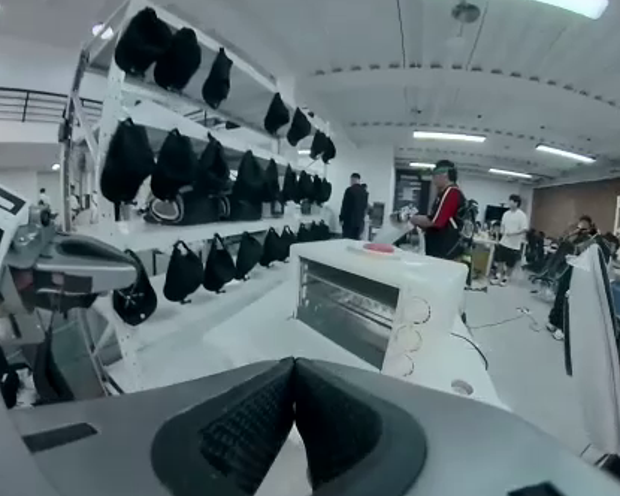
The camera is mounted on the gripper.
I want to know how far the spot at pixel x=374, y=103 is from the camera. Report lengths in meters.
3.284
How much extra depth does the spot at pixel x=145, y=354 have over the spot at pixel x=451, y=298? Report lengths in meters.
0.238
camera to the spot at pixel x=257, y=284 distance pls
Report lengths in meters.
1.351
Farther one, the spot at pixel x=199, y=184 or the spot at pixel x=283, y=178?
spot at pixel x=283, y=178
How much is the distance from the spot at pixel x=206, y=280 to the spot at pixel x=257, y=284? Report lengths in meters.
0.435
How far is the spot at pixel x=206, y=280 from where the picture was taken? Report lengths in meters.
0.947
